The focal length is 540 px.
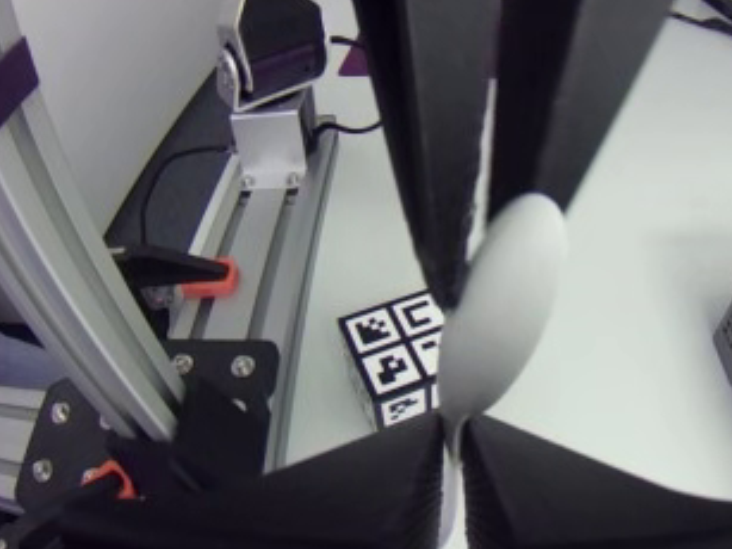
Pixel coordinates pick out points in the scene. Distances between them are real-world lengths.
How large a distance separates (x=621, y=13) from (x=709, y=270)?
0.391 m

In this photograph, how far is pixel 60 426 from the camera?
28.6 cm

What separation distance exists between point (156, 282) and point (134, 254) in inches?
1.06

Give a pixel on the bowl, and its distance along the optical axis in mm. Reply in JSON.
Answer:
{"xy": [511, 273], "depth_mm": 76}

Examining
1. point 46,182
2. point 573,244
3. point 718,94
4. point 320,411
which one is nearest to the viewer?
point 46,182

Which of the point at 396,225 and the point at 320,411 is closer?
the point at 320,411

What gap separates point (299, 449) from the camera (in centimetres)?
31.4

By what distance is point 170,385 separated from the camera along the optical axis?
0.738 ft

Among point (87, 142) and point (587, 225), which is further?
point (87, 142)

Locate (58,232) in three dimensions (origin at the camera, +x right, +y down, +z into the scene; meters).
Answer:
(-0.101, -0.013, 0.156)

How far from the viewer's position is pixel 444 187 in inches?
2.95

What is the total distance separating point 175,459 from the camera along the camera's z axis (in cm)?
21.8

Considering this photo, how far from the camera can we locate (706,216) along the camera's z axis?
0.426m

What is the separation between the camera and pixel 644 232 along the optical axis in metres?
0.416

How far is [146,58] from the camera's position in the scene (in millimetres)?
1955

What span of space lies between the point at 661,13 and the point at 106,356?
0.192 meters

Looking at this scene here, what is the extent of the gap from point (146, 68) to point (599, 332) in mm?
2128

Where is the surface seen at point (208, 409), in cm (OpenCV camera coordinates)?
(-7.6, 6.3, 24.4)
